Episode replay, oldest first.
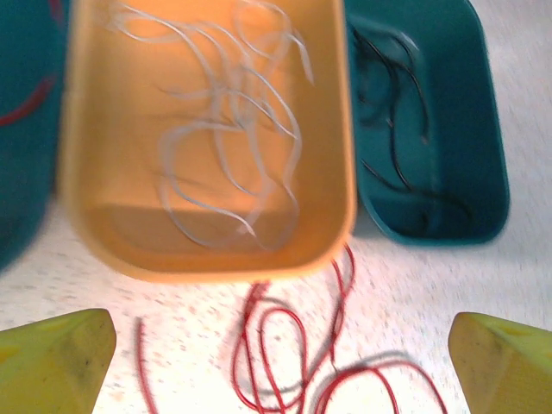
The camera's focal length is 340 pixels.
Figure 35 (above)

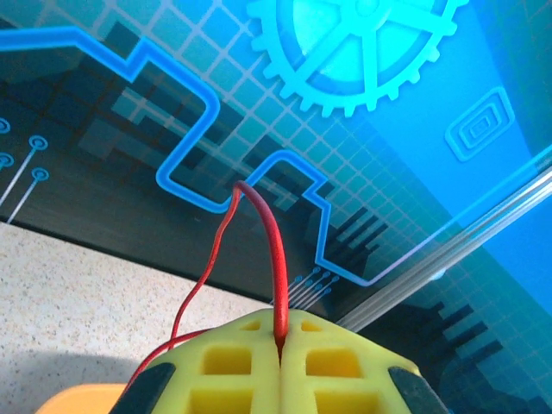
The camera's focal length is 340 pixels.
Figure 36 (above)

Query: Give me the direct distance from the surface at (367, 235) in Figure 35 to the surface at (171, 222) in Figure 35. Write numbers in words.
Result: One hundred forty-two millimetres
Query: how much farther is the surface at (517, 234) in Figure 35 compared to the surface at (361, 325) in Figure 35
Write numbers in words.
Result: One hundred nine millimetres
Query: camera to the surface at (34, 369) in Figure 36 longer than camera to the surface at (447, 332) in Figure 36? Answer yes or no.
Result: No
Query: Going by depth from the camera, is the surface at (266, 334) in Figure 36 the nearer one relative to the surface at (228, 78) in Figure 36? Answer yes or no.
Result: Yes
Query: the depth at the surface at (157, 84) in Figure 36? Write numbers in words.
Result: Three hundred seventy-eight millimetres
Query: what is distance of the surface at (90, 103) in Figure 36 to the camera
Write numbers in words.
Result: Three hundred sixty-eight millimetres
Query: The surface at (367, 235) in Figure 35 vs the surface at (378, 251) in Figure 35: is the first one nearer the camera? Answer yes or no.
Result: Yes
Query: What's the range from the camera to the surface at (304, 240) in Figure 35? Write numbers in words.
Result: Two hundred forty millimetres
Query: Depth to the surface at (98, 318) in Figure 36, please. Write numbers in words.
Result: Four hundred twenty-two millimetres
